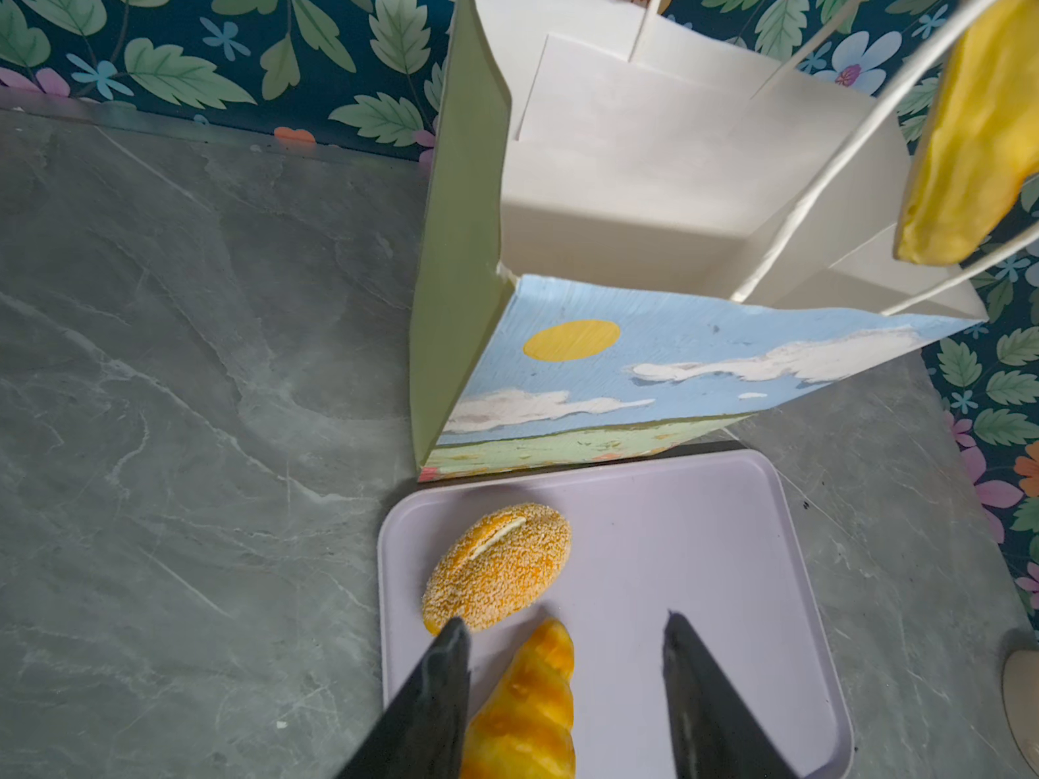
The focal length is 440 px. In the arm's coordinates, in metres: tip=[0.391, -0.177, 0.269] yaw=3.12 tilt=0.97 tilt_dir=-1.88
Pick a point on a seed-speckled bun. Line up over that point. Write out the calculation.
Seed-speckled bun: at (509, 555)
Where the gripper would land: (427, 624)
Error right in the picture ~ 0.042 m
Error up in the picture ~ 0.038 m
Picture right, in the arm's axes = (cos(yaw), sin(yaw)) = (cos(3.12), sin(3.12)) = (-1.000, 0.022)
Picture up, in the arm's axes = (-sin(yaw), cos(yaw)) = (-0.022, -1.000)
Move = error right * picture right + error up * picture up = 0.042 * (-1.000, 0.022) + 0.038 * (-0.022, -1.000) = (-0.043, -0.037) m
Target = tip + move = (0.391, -0.177) + (-0.043, -0.037) = (0.348, -0.214) m
Length of the move = sqrt((-0.043)**2 + (-0.037)**2) = 0.057 m
Lined up to begin with (within 0.02 m)? 0.057 >= 0.02, so no
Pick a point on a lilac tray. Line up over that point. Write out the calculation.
Lilac tray: at (685, 538)
Where the gripper would land: (427, 624)
Error right in the picture ~ 0.218 m
Error up in the picture ~ 0.062 m
Picture right, in the arm's axes = (cos(yaw), sin(yaw)) = (cos(3.12), sin(3.12)) = (-1.000, 0.022)
Picture up, in the arm's axes = (-sin(yaw), cos(yaw)) = (-0.022, -1.000)
Move = error right * picture right + error up * picture up = 0.218 * (-1.000, 0.022) + 0.062 * (-0.022, -1.000) = (-0.219, -0.057) m
Target = tip + move = (0.391, -0.177) + (-0.219, -0.057) = (0.172, -0.234) m
Length of the move = sqrt((-0.219)**2 + (-0.057)**2) = 0.226 m
Lined up to begin with (within 0.02 m)? 0.226 >= 0.02, so no
